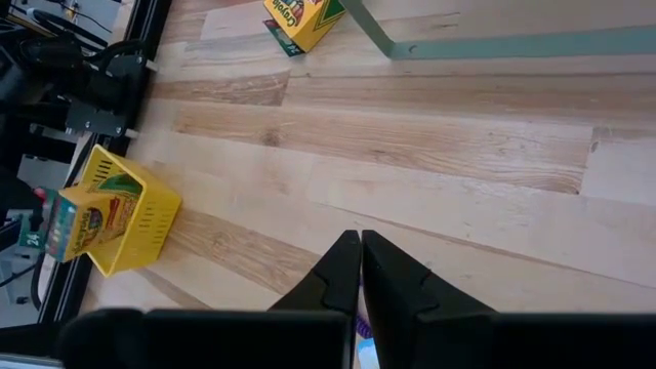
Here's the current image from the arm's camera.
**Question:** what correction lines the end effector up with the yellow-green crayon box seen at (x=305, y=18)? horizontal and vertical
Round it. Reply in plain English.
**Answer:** The planar move that aligns the end effector with the yellow-green crayon box seen at (x=305, y=18) is 3cm to the left and 9cm up.

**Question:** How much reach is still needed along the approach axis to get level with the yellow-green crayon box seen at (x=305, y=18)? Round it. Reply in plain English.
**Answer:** To be level with the yellow-green crayon box seen at (x=305, y=18), the gripper must still advance 26cm.

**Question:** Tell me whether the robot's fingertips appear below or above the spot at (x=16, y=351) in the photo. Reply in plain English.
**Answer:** The robot's fingertips appear above the spot at (x=16, y=351) in the photo.

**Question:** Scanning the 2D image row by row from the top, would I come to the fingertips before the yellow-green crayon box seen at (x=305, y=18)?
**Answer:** No.

